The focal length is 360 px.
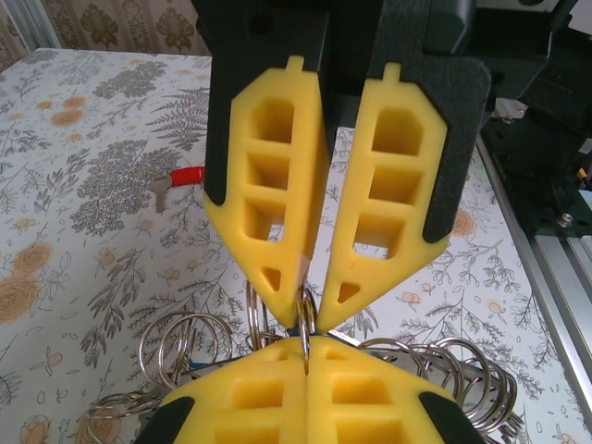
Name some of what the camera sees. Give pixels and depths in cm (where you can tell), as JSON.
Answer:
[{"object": "red tag", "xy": [184, 176], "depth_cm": 38.6}, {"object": "keyring", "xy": [190, 347]}]

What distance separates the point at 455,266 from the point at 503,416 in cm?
13.4

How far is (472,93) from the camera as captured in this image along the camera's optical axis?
7.6 centimetres

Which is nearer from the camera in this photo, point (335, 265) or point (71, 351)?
point (335, 265)

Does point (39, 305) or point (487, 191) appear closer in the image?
point (39, 305)

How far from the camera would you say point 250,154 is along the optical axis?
0.087 metres

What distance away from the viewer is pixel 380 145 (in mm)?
90

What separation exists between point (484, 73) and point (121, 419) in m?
0.271

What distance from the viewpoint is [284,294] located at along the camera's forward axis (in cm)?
8.9

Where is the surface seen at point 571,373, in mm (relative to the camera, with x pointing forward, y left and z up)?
(255, -194, -108)

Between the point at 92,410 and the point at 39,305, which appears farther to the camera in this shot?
the point at 39,305

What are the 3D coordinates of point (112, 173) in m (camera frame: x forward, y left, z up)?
(0.399, 0.208, 0.055)

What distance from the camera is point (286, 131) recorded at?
0.313 feet

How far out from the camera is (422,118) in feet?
0.257

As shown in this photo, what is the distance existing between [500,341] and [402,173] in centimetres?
25.0

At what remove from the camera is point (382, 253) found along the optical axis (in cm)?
33.2

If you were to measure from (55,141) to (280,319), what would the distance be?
47.4 cm

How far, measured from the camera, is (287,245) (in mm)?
88
